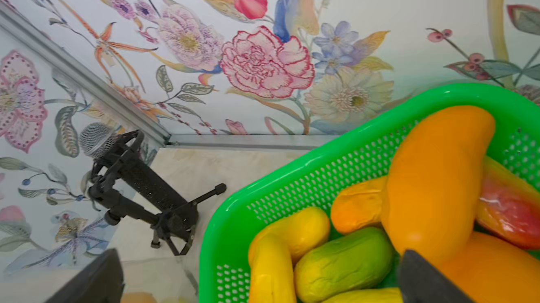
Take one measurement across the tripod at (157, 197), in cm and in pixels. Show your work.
True span ≈ 18.8 cm
Endpoints: (95, 158), (196, 222)
Span in the image = √((196 − 95)² + (222 − 158)²) = 120 px
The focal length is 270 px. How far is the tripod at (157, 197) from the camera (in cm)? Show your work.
Distance = focal length × true span / span in the image = 270 × 18.8 / 120 = 42.3 cm
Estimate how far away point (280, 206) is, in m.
0.357
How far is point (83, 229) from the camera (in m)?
0.619
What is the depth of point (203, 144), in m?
0.654
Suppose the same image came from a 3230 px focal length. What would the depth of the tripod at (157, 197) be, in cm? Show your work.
Distance = focal length × true span / span in the image = 3230 × 18.8 / 120 = 506.0 cm
